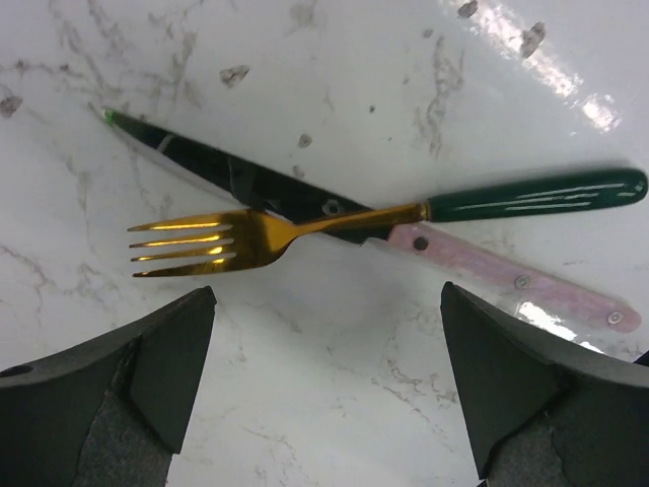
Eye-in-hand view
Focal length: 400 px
1. hey which is further back, point <69, 122> or point <101, 332>
Reply in plain English.
Point <101, 332>, by depth.
2. Compute the depth of point <25, 47> in camera coordinates. Reply in plain English.
The camera is 13.9 centimeters from point <25, 47>.
3. What is the Euclidean distance between point <101, 332> and point <69, 122>? Reply in plain English.
Somewhere around 9.4 centimeters.
4. How far off is point <519, 348> from whoever took this picture? Reply in plain English.
Looks like 8.7 centimeters.
5. the depth at point <341, 52>? Reply in plain English.
Approximately 13.8 centimeters.
